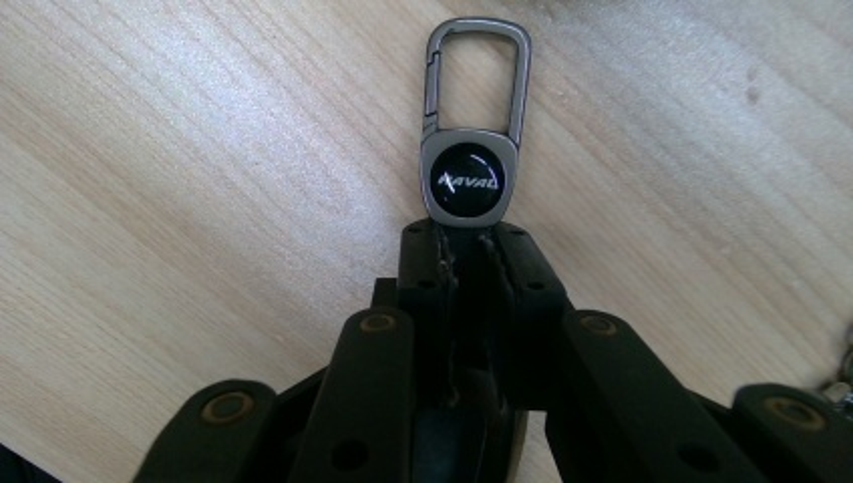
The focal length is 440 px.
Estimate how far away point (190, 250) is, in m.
0.111
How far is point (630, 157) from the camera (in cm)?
9.8
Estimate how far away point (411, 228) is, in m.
0.094
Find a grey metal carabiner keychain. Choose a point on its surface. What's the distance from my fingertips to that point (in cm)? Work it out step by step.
Where the fingertips would meet: pixel (460, 266), depth ~ 11.2 cm
Grey metal carabiner keychain: pixel (469, 155), depth ~ 7.7 cm
Forward = object depth - fingertip depth = 7.7 - 11.2 = -3.5 cm
Right of the fingertips ~ -0.1 cm
Down from the fingertips ~ -2.2 cm
Total distance = sqrt(forward**2 + right**2 + down**2) = sqrt((-3.5)**2 + (-0.1)**2 + (-2.2)**2) = 4.1 cm
